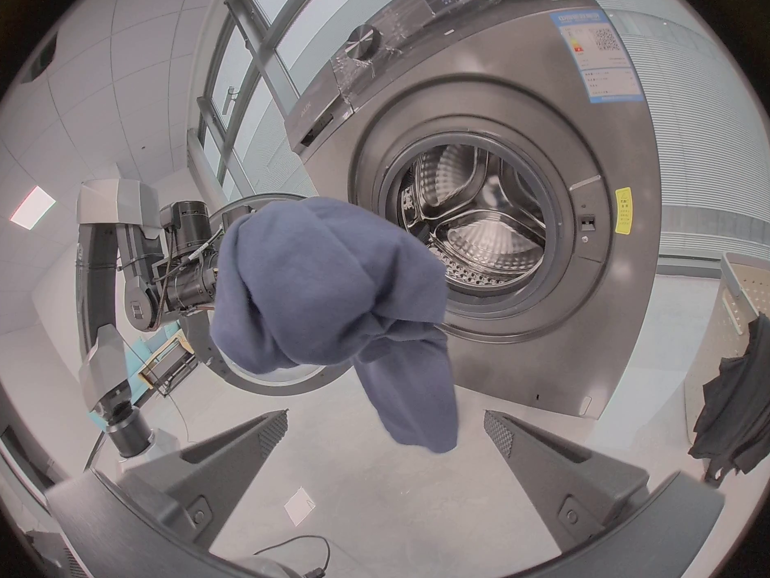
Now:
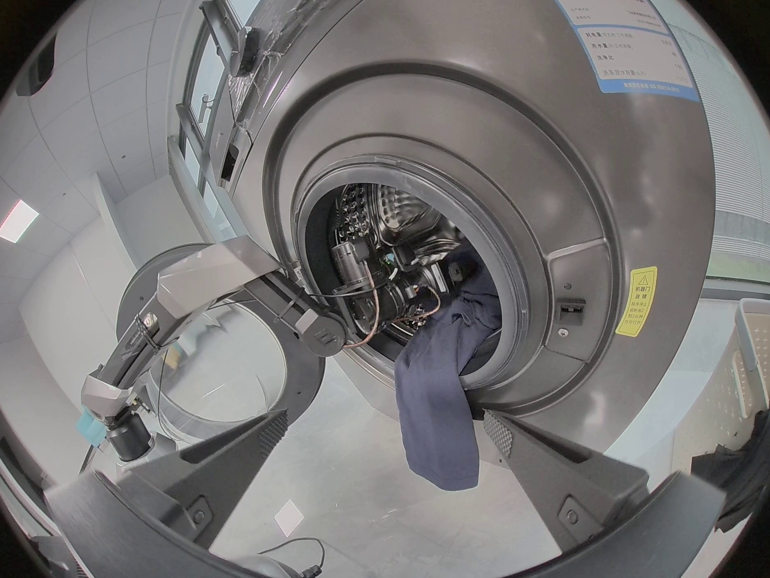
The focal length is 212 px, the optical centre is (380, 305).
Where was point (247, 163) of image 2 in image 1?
[341, 129]
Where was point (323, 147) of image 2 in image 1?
[424, 120]
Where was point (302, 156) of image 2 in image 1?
[401, 126]
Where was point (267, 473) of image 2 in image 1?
[302, 440]
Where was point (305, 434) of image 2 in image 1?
[341, 400]
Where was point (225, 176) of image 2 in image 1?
[305, 142]
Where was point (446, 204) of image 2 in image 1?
[511, 156]
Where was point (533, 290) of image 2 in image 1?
[564, 210]
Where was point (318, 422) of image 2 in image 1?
[354, 388]
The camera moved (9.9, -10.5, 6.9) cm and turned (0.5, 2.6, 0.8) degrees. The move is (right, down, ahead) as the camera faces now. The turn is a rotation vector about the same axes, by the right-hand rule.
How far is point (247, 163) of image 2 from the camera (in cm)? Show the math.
In image 1: (341, 129)
Lens distortion: too large to triangulate
Estimated depth ~ 23.3 cm
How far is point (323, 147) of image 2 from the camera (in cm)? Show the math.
In image 1: (424, 120)
Lens distortion: too large to triangulate
Estimated depth ~ 16.7 cm
